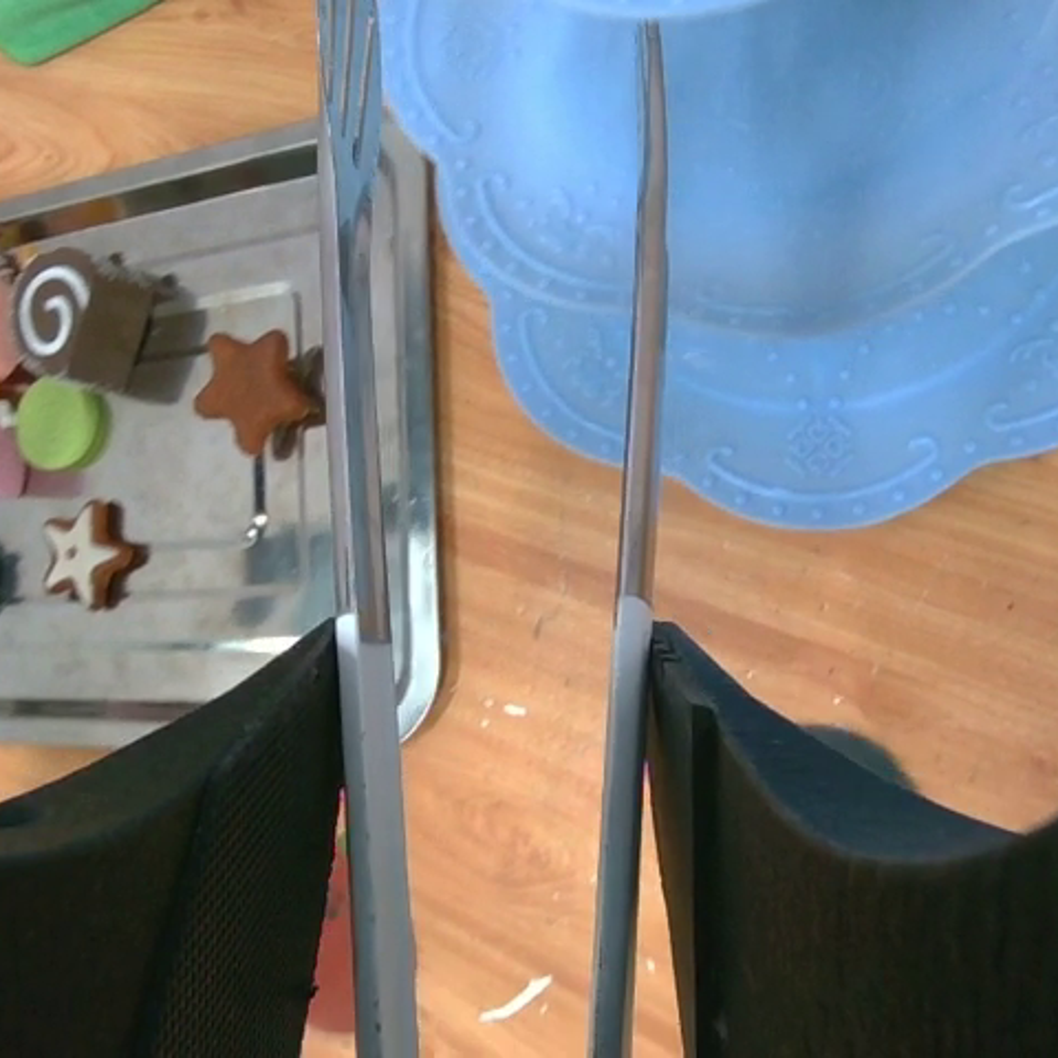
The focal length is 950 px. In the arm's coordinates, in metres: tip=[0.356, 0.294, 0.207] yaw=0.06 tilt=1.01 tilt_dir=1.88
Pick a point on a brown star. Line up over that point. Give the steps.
Brown star: at (254, 395)
Going straight down, the gripper lands at: (728, 630)
Error right in the picture ≈ -0.186 m
Error up in the picture ≈ 0.094 m
Picture right, in the arm's axes = (cos(yaw), sin(yaw)) = (cos(0.06), sin(0.06)) = (0.998, 0.060)
Picture up, in the arm's axes = (-sin(yaw), cos(yaw)) = (-0.060, 0.998)
Move = error right · picture right + error up · picture up = -0.186 · (0.998, 0.060) + 0.094 · (-0.060, 0.998) = (-0.191, 0.083) m
New position = tip + move = (0.356, 0.294) + (-0.191, 0.083) = (0.165, 0.377) m
Distance to move = √((-0.191)² + 0.083²) = 0.208 m
Lined up before the move (within 0.02 m)? 0.208 ≥ 0.02, so no
